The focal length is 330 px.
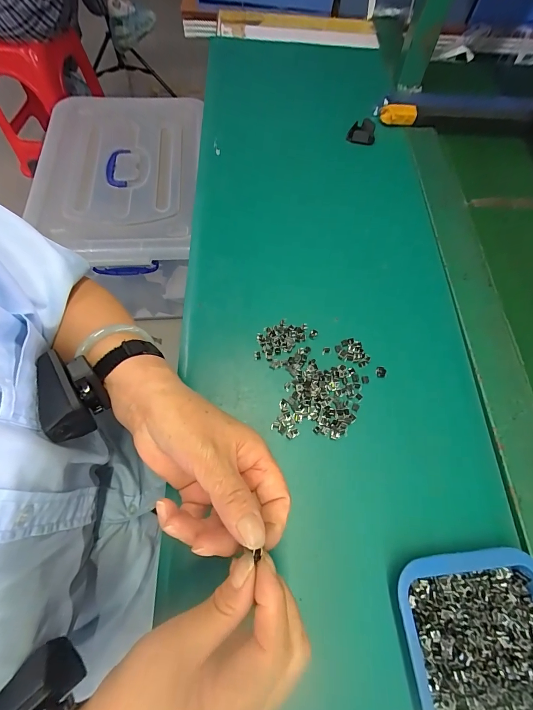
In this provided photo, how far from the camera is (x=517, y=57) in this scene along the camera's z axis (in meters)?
0.697

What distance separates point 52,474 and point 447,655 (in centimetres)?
29.7

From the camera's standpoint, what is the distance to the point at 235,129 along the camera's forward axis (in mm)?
770

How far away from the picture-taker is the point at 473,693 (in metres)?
0.216

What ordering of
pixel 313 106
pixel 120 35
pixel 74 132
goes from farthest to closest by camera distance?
pixel 120 35, pixel 74 132, pixel 313 106

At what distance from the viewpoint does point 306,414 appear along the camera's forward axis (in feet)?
1.018

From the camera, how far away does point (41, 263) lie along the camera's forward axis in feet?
0.903

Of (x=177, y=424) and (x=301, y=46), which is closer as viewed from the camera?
(x=177, y=424)

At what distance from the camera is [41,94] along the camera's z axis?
1.143 metres

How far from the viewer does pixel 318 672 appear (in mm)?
265

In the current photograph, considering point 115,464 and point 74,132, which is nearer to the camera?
point 115,464

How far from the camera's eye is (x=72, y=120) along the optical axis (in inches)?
40.99

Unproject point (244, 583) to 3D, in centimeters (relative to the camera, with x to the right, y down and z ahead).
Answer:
(-1.2, 12.4, 17.8)

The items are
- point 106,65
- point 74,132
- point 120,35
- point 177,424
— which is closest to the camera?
point 177,424

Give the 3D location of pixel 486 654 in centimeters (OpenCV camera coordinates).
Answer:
(15.1, 20.6, 22.6)

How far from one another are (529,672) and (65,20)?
5.753ft

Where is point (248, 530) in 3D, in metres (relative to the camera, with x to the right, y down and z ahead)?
(-0.010, 0.099, 0.187)

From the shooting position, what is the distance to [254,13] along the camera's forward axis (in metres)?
0.586

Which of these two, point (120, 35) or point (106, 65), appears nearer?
point (120, 35)

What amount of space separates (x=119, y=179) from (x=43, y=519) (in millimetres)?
952

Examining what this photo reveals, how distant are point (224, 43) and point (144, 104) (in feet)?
2.048

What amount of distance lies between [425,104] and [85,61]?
1.457m

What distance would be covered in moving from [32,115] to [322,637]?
2.042 m
